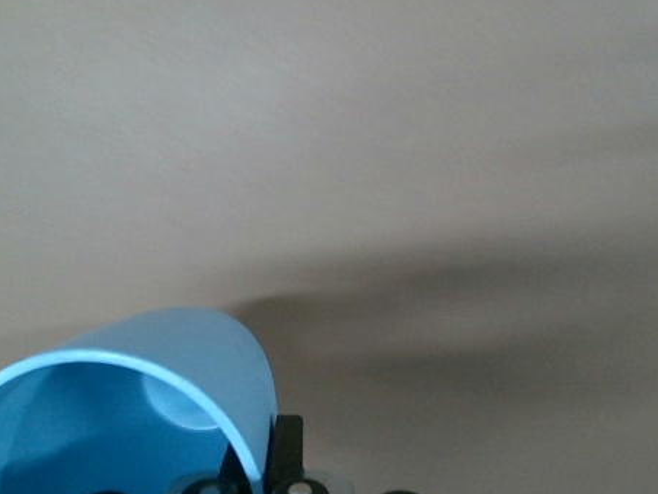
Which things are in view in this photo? A blue cup, black gripper parts and a plain pale surface with shadows are in view.
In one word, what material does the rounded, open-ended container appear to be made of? Plastic
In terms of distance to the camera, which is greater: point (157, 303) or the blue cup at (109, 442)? point (157, 303)
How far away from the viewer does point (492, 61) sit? 10.8 inches
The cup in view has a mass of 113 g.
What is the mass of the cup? 113 g
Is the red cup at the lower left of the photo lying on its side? The cup at the lower left is blue, not red.
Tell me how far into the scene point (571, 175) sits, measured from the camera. 11.3 inches
